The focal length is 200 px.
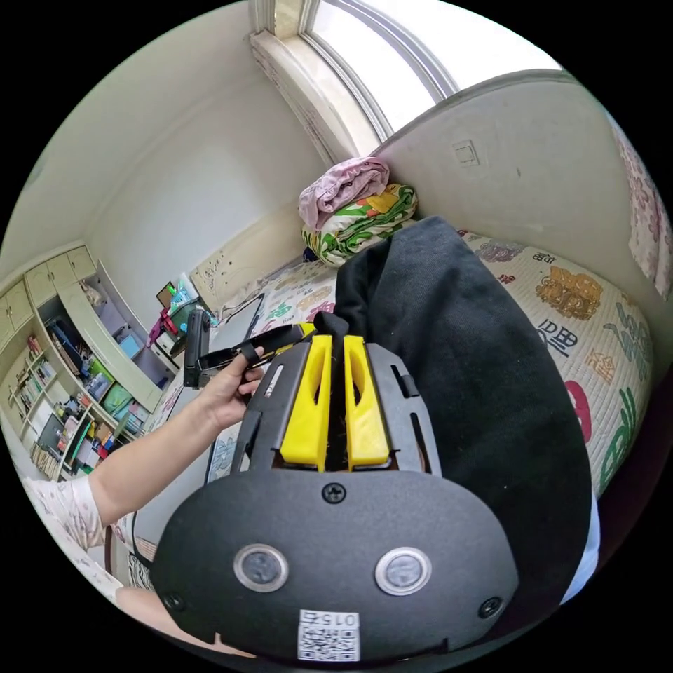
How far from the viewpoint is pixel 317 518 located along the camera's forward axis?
40 mm
